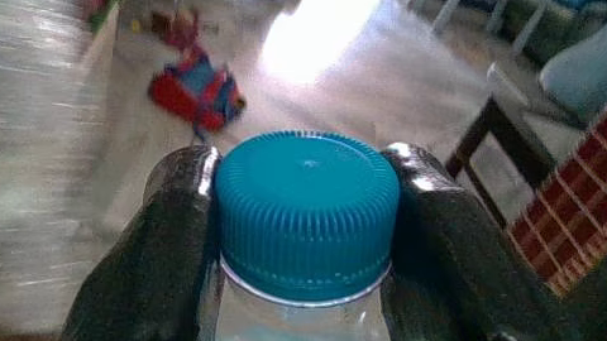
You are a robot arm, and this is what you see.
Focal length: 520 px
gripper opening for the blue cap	2.6 centimetres
